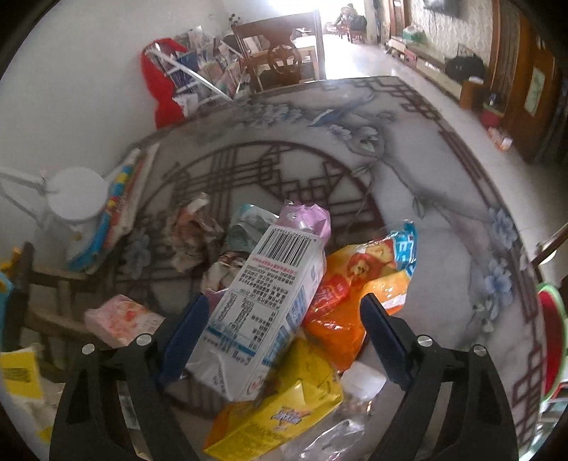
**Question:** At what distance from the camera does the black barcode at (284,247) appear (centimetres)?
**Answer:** 13.6 cm

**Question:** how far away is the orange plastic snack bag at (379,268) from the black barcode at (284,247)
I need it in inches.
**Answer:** 3.2 in

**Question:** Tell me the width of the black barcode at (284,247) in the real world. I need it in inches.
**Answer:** 1.0 in

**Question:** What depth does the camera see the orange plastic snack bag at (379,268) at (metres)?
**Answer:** 0.162 m

